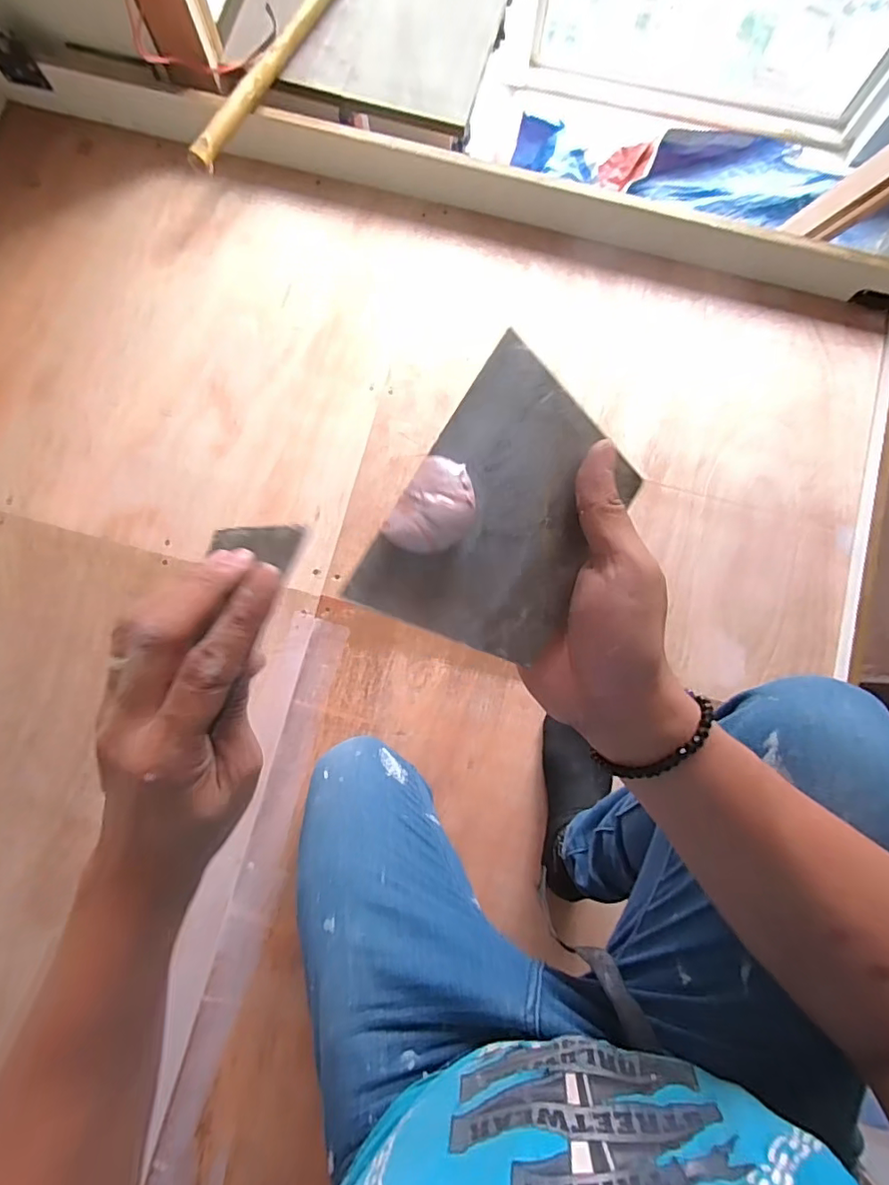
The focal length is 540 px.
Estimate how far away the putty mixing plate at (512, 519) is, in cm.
25.9
